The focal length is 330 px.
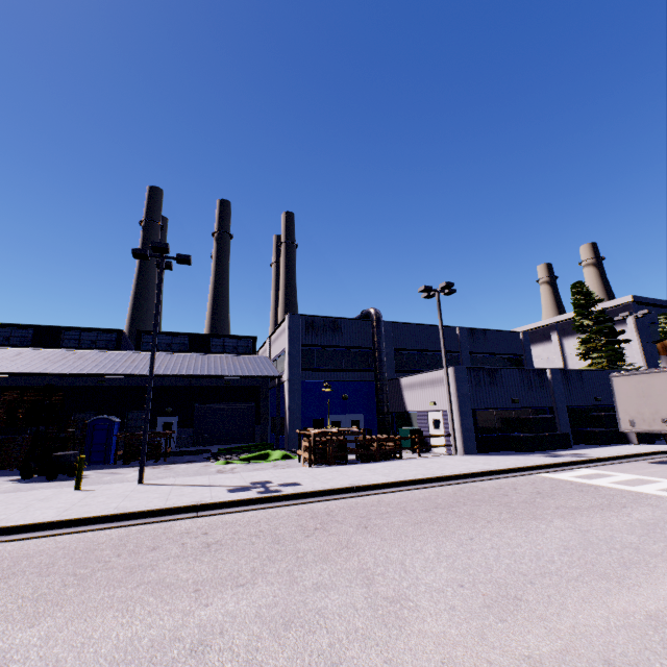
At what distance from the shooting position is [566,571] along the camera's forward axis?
5562mm

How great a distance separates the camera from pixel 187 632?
430cm

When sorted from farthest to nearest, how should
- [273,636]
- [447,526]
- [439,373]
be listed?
1. [439,373]
2. [447,526]
3. [273,636]

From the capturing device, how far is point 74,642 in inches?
164

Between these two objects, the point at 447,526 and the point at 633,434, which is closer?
the point at 447,526

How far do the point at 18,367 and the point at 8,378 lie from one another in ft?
18.2

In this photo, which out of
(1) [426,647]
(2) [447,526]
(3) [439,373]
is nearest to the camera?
(1) [426,647]

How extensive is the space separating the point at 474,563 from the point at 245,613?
3.99 meters

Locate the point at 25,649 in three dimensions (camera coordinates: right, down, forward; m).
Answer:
(-3.75, 3.85, 4.06)

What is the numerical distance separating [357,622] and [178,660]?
85.2 inches

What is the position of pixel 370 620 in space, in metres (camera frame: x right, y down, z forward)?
(0.49, 3.80, 4.41)

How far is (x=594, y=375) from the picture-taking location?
79.7ft

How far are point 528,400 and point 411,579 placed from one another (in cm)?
1955

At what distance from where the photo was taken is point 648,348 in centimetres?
4184

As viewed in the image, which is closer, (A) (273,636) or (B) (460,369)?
(A) (273,636)

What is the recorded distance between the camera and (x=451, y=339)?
30.6 metres

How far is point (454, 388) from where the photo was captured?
19406mm

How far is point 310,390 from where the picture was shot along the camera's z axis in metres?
24.7

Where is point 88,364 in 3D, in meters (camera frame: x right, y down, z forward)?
(-16.90, 2.12, 22.97)

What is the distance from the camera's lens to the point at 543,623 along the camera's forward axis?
4234mm

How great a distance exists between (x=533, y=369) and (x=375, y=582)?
21047 mm

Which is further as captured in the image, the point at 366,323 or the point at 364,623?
the point at 366,323

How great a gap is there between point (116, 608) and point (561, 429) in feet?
80.5
